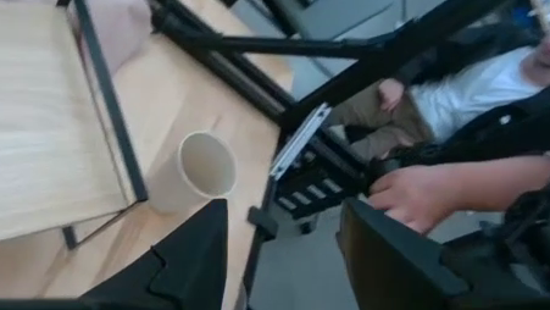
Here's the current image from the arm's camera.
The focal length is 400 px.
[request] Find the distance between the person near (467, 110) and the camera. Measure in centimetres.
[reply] 158.5 centimetres
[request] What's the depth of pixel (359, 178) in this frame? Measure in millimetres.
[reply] 824 millimetres
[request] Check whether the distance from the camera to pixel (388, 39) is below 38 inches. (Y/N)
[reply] Y
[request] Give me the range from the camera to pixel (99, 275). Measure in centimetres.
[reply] 41.9 centimetres
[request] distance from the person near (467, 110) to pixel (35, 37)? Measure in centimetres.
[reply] 158.7 centimetres
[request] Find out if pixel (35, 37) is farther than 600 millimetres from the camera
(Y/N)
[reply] N
